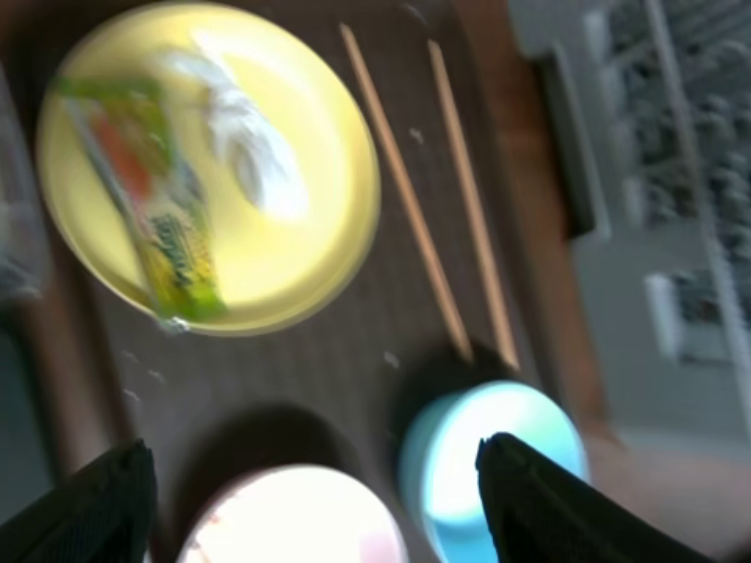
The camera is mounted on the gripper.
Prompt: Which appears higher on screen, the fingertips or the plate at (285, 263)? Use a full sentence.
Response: In the shot, the plate at (285, 263) appears higher than the fingertips.

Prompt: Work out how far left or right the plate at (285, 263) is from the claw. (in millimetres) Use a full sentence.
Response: Lining my fingers up with the plate at (285, 263) takes a sideways move of 16 millimetres to the left.

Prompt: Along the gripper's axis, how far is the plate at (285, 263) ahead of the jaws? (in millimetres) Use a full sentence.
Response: The approach depth from the fingertips to the plate at (285, 263) is about 208 millimetres.

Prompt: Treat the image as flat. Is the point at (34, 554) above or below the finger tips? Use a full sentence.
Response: The point at (34, 554) appears below the finger tips in the image.

